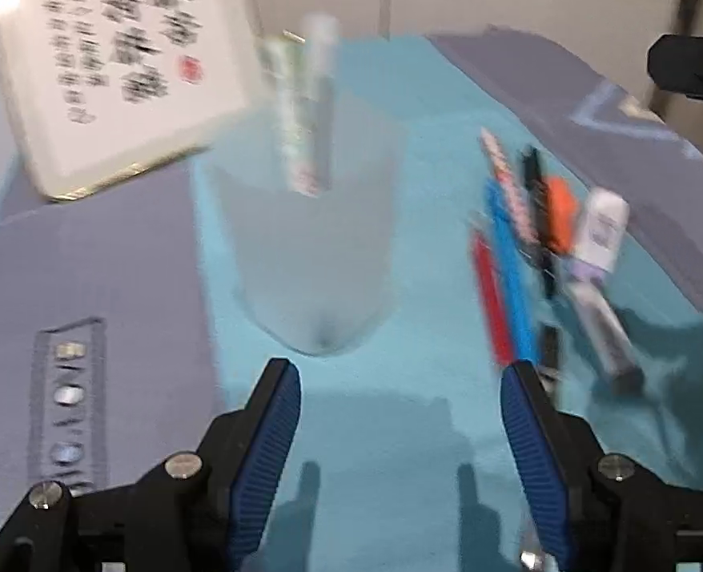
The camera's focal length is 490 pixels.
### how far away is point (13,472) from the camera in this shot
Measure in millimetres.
around 178 mm

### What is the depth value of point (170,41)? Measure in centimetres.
around 30.2 cm

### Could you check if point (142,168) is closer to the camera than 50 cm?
yes

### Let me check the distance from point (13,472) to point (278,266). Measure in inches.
around 6.5 in

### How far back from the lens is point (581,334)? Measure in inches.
around 8.9 in

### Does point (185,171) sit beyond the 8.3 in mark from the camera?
yes

